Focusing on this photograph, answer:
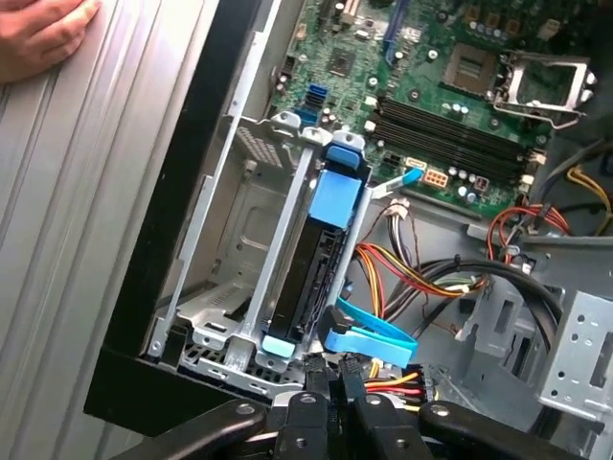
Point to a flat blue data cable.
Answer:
(369, 337)

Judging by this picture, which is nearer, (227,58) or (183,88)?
(227,58)

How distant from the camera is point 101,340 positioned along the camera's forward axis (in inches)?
14.24

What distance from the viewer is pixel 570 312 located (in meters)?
0.191

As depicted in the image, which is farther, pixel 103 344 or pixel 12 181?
pixel 12 181

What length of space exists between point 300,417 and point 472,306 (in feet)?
0.939

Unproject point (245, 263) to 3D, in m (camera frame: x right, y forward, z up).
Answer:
(-0.057, 0.355, -0.026)

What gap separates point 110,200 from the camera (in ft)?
1.184

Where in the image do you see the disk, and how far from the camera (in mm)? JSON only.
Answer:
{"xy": [311, 264], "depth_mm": 203}

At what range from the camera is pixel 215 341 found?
0.199 m

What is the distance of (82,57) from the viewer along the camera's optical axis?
0.362 metres

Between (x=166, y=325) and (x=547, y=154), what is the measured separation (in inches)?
13.75

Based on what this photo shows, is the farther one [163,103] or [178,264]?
[163,103]

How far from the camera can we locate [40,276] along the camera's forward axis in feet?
1.186

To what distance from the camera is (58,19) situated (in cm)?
33.3

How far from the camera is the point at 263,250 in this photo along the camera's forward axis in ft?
1.168

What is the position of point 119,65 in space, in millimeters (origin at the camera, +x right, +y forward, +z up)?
(-180, 361, 163)

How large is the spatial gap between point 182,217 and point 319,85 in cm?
20.7

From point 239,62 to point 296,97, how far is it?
162mm
